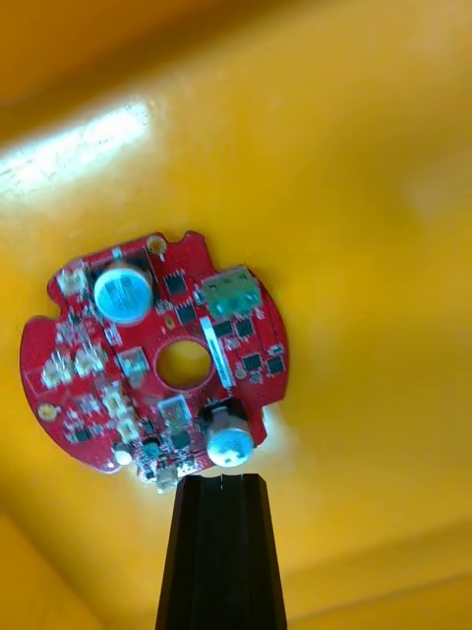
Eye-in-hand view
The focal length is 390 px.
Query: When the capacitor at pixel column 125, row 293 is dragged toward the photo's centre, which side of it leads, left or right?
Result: right
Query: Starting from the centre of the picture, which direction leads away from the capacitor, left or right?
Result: right
